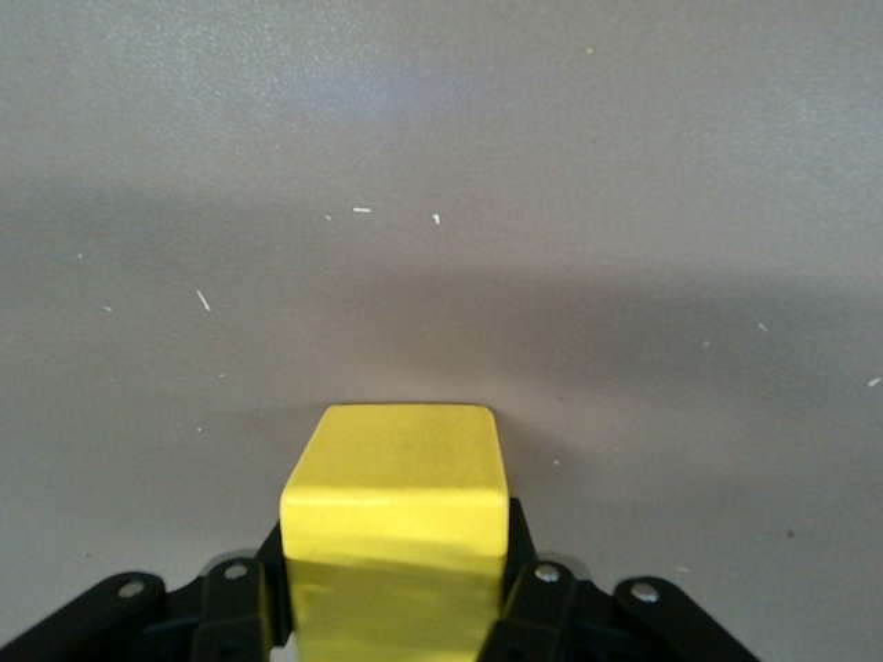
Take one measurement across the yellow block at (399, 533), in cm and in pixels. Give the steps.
True span ≈ 4.9 cm
Edge pixels: (282, 533), (507, 533)
Span in pixels = 507 - 282 = 225 px
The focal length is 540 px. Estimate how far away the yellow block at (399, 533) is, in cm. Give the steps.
Distance from the camera = focal length × true span / span in pixels = 540 × 4.9 / 225 = 11.8 cm
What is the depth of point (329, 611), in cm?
12.1
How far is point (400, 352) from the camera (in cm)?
15.5
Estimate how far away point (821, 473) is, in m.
0.156
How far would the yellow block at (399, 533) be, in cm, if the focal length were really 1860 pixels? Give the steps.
Distance from the camera = focal length × true span / span in pixels = 1860 × 4.9 / 225 = 40.5 cm
